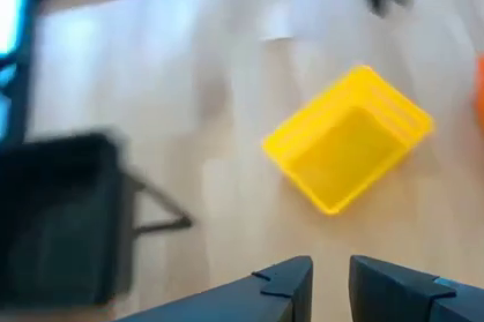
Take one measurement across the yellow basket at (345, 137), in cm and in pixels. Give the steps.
Physical size ≈ 12.1 cm
Edges: (316, 98), (382, 174)
Apparent size = sqrt((382 - 316)^2 + (174 - 98)^2) = 101 px
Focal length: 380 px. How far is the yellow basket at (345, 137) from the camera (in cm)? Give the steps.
Distance from the camera = focal length * physical size / apparent size = 380 * 12.1 / 101 = 45.5 cm
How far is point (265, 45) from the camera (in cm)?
55.5
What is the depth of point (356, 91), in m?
0.470
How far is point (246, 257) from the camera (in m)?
0.433
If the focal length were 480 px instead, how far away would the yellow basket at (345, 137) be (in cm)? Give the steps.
Distance from the camera = focal length * physical size / apparent size = 480 * 12.1 / 101 = 57.5 cm
